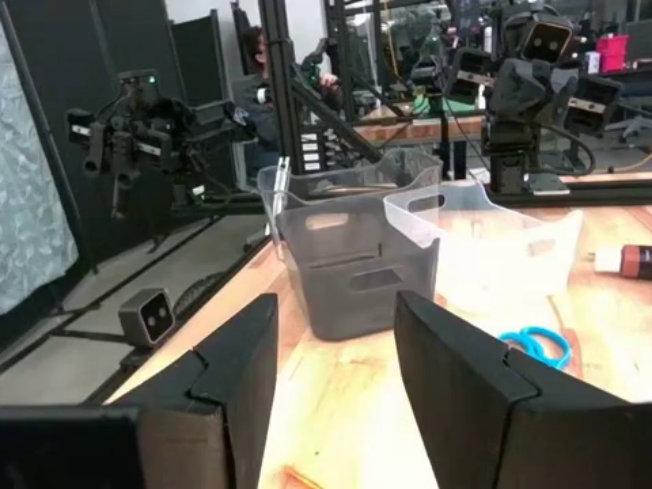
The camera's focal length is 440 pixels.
### whats closer to the camera the surface at (184, 23) or the surface at (181, 341)
Format: JSON
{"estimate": "surface at (181, 341)"}

### whats closer to the camera the surface at (629, 71) or the surface at (48, 61)
Format: JSON
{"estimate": "surface at (48, 61)"}

### whats closer to the camera the surface at (15, 428) or the surface at (144, 281)
Format: JSON
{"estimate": "surface at (15, 428)"}

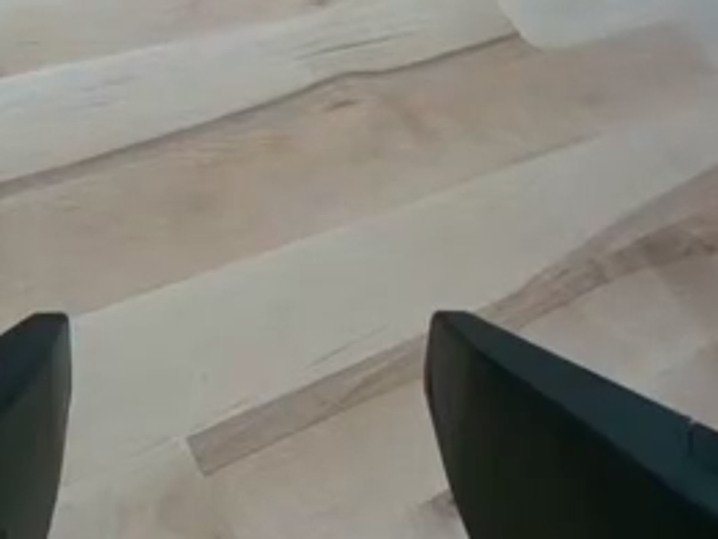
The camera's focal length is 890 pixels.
### whats closer to the camera the surface at (116, 37) or the surface at (603, 147)
Format: JSON
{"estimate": "surface at (116, 37)"}

### whats closer to the camera the surface at (557, 433) or the surface at (100, 215)
Format: JSON
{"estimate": "surface at (557, 433)"}

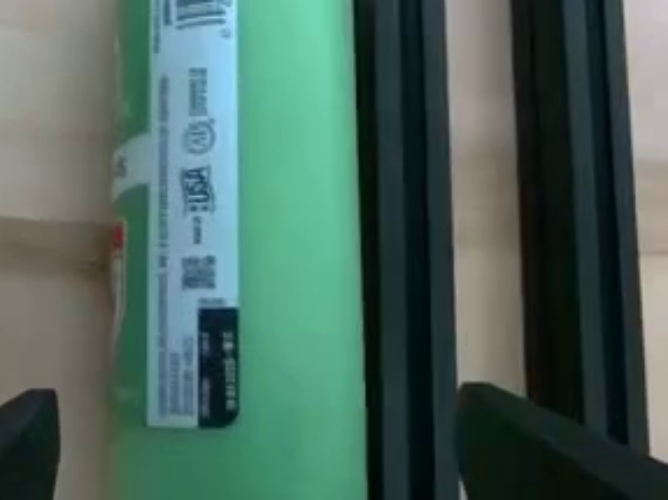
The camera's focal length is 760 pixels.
### whats closer to the camera the surface at (296, 191) or the surface at (66, 250)
Format: JSON
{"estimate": "surface at (296, 191)"}

### whats closer to the camera the surface at (268, 456) or the surface at (12, 126)
Format: JSON
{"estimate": "surface at (268, 456)"}

